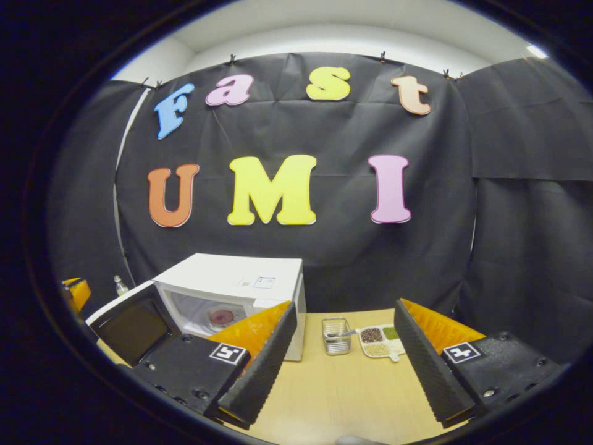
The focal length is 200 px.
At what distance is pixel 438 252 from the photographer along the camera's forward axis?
70.8cm

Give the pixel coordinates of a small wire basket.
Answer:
[336, 336]

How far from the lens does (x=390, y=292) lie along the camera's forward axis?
0.765 meters

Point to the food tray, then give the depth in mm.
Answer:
(381, 340), 455 mm

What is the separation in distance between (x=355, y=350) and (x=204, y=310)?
514mm

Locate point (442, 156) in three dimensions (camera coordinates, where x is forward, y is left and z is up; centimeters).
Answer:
(65.8, -62.8, 34.7)

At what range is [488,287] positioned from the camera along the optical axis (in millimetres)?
518

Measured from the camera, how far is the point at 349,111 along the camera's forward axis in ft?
2.288

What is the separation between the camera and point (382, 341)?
450 mm

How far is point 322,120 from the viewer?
71.3cm

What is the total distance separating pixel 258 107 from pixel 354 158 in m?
0.495

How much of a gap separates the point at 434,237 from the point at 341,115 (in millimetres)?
722

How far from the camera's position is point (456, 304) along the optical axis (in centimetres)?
72.6

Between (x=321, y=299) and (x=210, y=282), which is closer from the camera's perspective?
(x=210, y=282)

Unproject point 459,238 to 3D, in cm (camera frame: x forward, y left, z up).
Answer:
(67.9, -73.5, -7.9)

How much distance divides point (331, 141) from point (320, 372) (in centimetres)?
89.1

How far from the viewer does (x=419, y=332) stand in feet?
0.255

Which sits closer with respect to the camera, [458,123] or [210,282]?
[210,282]
